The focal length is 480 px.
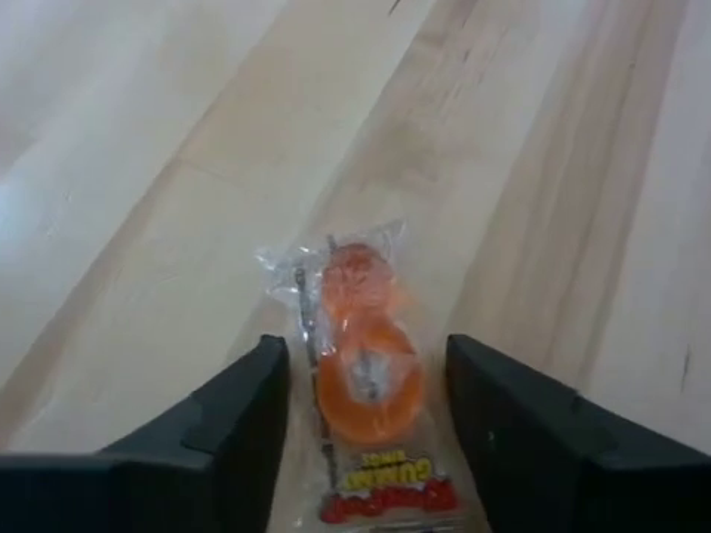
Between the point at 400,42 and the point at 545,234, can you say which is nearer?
the point at 545,234

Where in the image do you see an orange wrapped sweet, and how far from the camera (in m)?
[357, 376], 0.108 m

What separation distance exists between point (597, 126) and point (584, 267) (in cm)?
4.5

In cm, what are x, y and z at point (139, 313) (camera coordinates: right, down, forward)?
(-5.5, 1.2, 11.8)

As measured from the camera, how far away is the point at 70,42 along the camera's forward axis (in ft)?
0.51

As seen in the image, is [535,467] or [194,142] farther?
[194,142]

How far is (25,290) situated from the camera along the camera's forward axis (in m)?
0.12

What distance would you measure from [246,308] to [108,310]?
0.04 m

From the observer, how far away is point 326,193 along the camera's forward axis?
13.2 cm

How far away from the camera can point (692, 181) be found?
0.434ft

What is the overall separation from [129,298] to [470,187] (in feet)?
0.31

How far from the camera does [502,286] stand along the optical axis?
0.395 ft

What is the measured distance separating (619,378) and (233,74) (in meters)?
0.14

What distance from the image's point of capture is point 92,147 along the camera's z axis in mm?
139

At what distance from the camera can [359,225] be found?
0.13m

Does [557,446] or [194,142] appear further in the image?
[194,142]

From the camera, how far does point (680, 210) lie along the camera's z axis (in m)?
0.13

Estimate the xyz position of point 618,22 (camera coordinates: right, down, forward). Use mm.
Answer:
(83, -77, 156)
